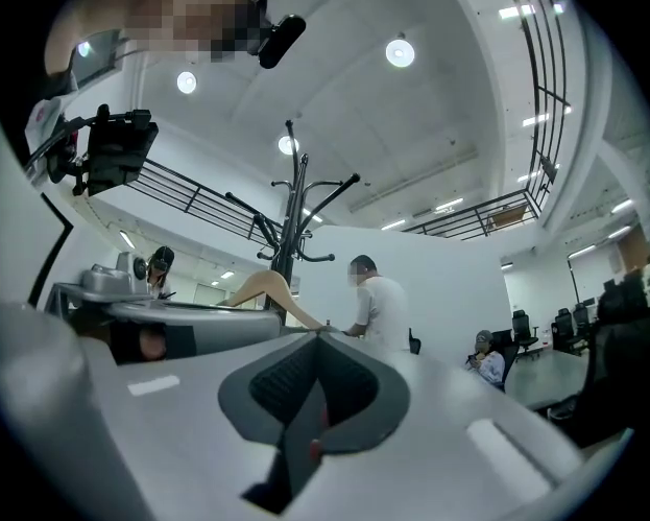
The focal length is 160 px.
[INFO] the rack located at (295, 200) depth from viewpoint: 45 centimetres.
[INFO] farther from camera (pixel (315, 172) vs pixel (207, 168)): Pixel (315, 172).
[INFO] pixel (240, 219) z distance from camera: 358 centimetres.
[INFO] distant one of pixel (272, 200), pixel (378, 209): Pixel (378, 209).
[INFO] camera depth of pixel (409, 121): 310 centimetres.
[INFO] depth of pixel (248, 171): 414 centimetres.
